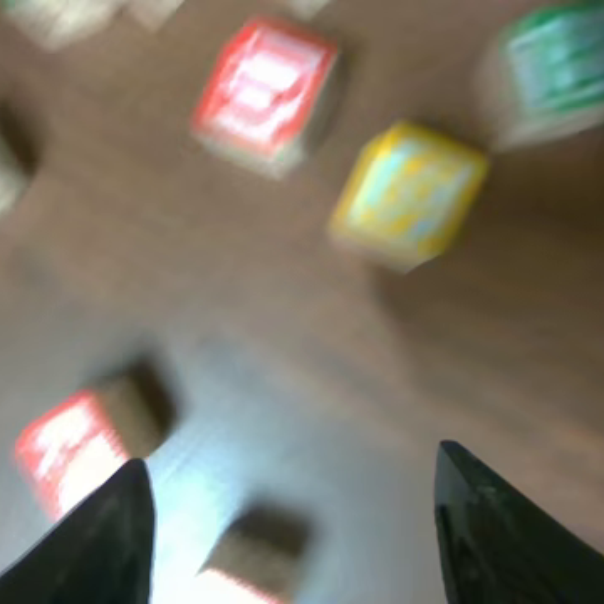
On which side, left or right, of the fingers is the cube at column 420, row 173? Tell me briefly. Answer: Right.
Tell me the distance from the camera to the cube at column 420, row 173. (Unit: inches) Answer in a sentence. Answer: That's 6.1 inches.
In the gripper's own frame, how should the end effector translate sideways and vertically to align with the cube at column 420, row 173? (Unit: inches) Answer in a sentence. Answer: Shift 1.6 inches to the right and 1.6 inches up.
